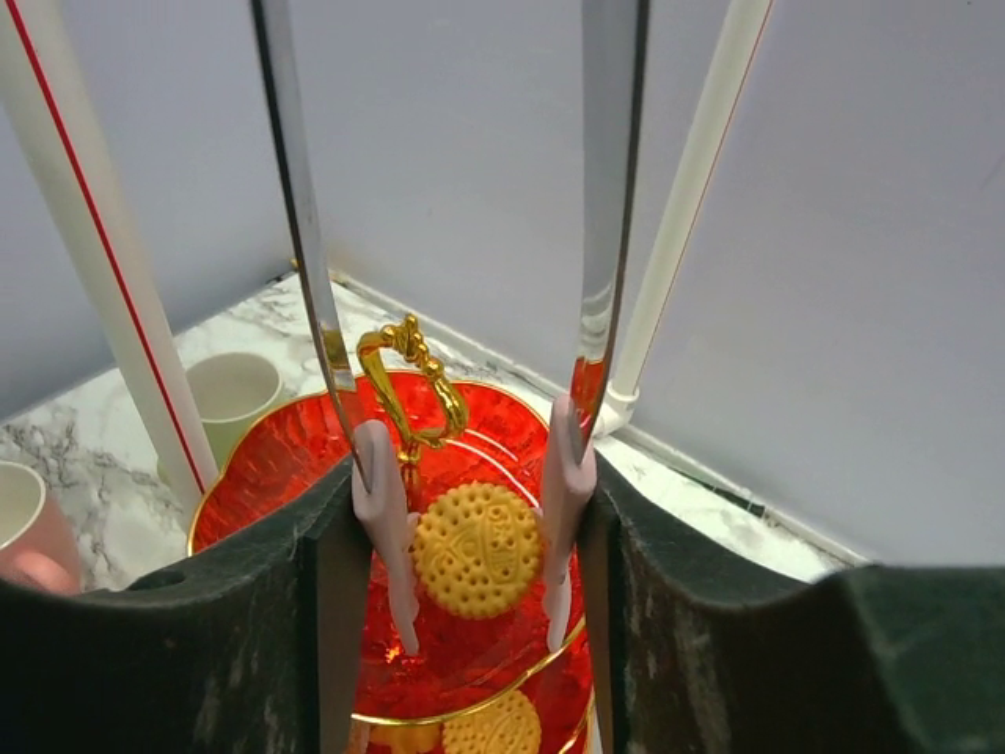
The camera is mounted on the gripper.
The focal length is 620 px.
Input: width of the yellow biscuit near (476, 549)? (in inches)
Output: Roughly 1 in.
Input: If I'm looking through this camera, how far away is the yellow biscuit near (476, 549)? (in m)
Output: Roughly 0.13 m.
